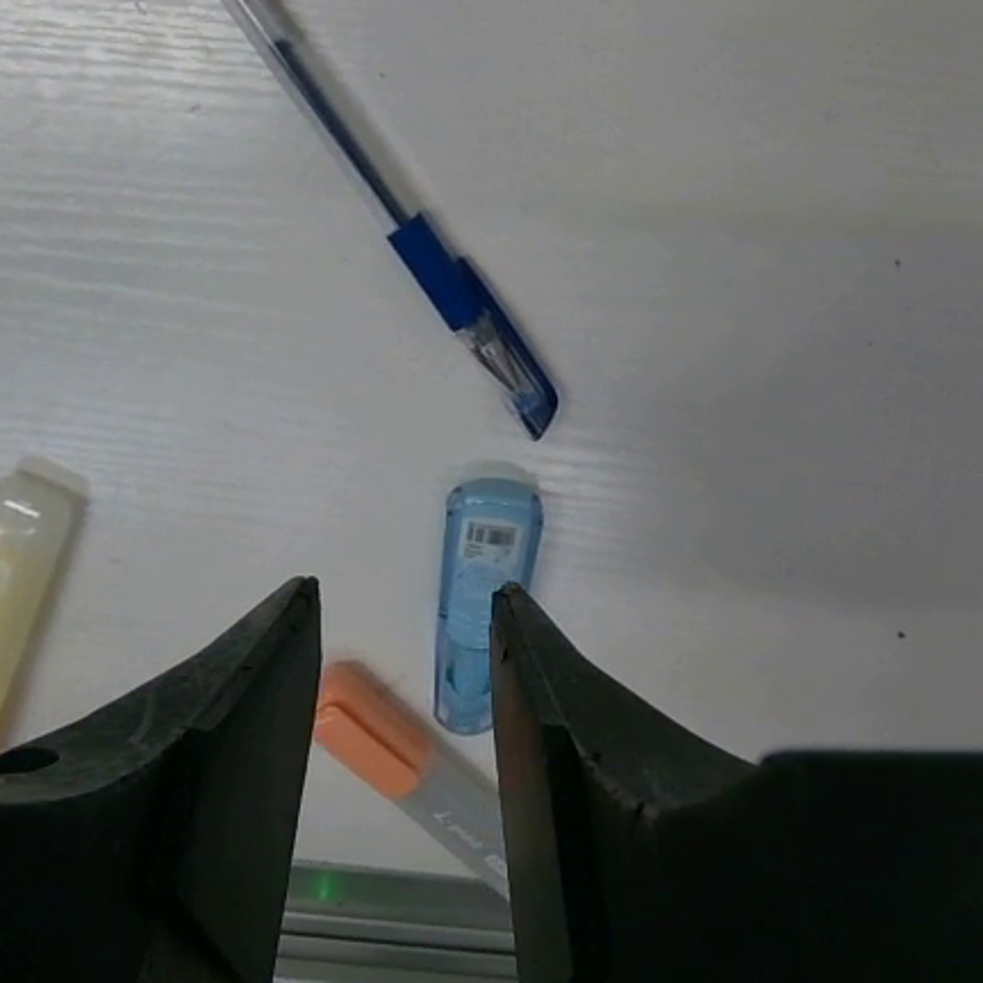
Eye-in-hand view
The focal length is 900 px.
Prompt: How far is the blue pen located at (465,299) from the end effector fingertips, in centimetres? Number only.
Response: 9.9

